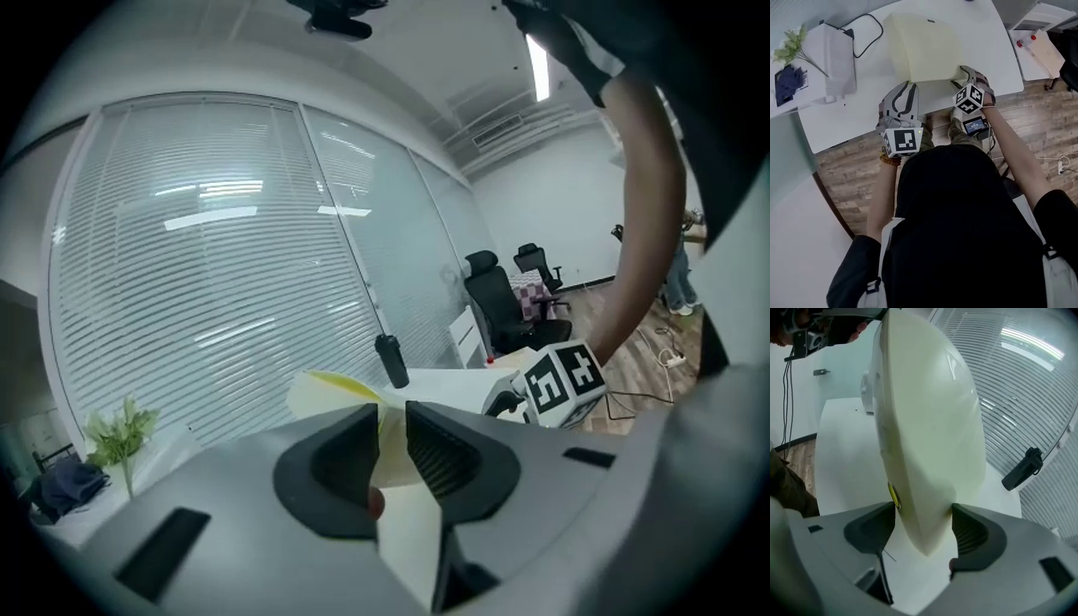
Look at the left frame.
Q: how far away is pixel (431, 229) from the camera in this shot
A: Depth: 127.9 cm.
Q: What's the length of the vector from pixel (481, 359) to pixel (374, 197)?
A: Roughly 120.9 cm in a straight line.
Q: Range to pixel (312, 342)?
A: About 56.6 cm.
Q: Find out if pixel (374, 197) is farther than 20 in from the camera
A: Yes
